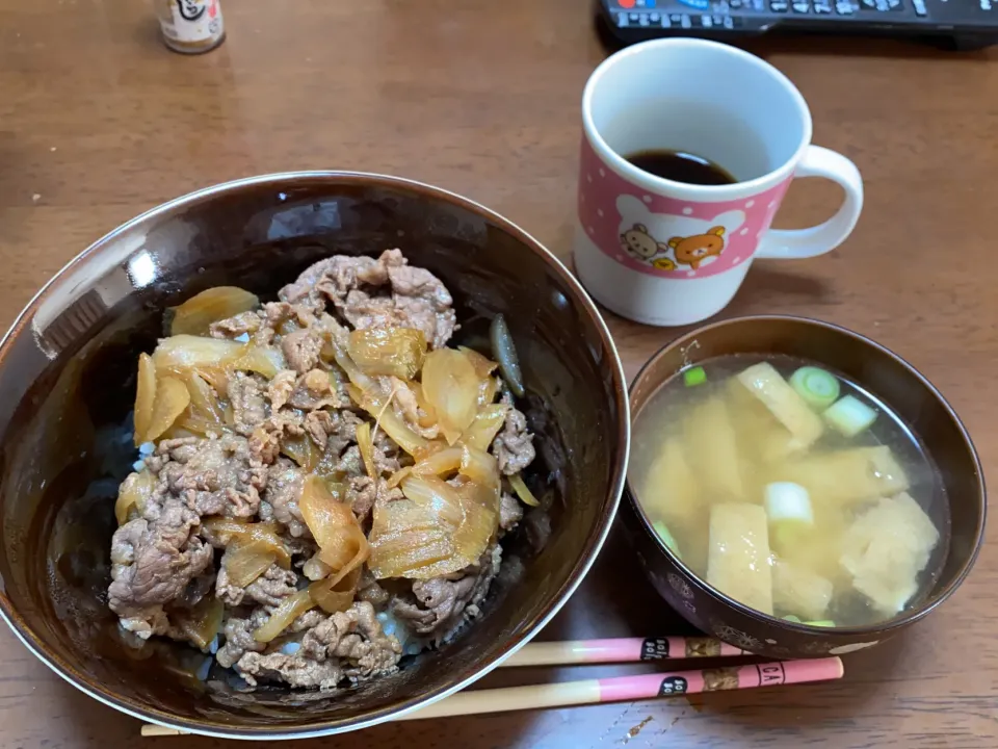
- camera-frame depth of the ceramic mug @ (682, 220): 0.355 m
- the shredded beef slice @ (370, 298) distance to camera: 0.360 m
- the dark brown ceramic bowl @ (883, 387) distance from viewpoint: 0.368 m
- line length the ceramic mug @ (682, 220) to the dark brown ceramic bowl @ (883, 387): 0.084 m
